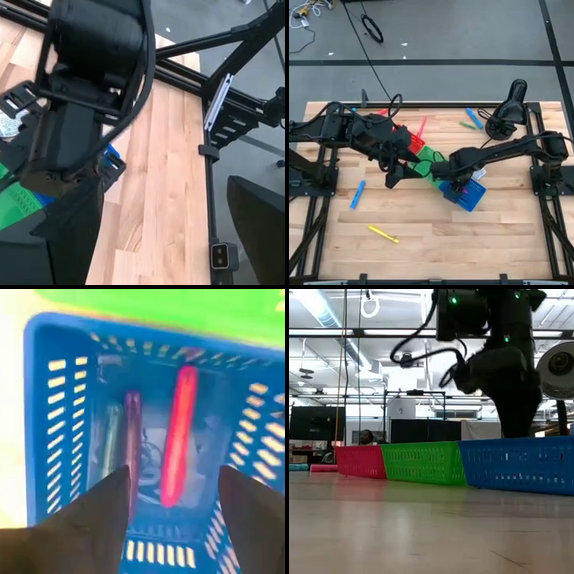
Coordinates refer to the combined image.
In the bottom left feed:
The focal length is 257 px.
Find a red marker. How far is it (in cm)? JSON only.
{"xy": [175, 435], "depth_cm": 15.2}
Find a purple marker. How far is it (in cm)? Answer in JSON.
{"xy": [131, 440], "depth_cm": 15.6}
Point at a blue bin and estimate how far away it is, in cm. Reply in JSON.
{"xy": [50, 424], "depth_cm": 11.2}
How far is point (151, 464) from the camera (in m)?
0.167
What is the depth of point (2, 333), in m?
0.141
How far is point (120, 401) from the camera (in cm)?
15.1
